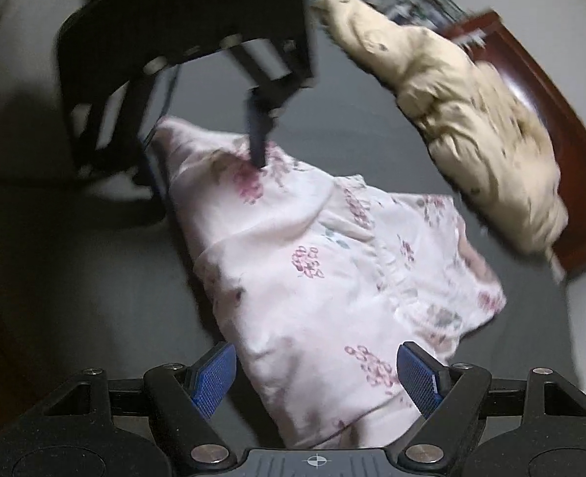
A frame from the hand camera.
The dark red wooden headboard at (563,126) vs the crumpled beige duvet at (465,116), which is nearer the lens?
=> crumpled beige duvet
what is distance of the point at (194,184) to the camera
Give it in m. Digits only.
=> 0.211
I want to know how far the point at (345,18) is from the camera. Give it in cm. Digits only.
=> 79.6
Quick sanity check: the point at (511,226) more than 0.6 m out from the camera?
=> Yes
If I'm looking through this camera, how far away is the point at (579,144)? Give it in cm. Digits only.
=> 144.9
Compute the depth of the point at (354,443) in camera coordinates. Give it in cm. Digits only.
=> 15.9
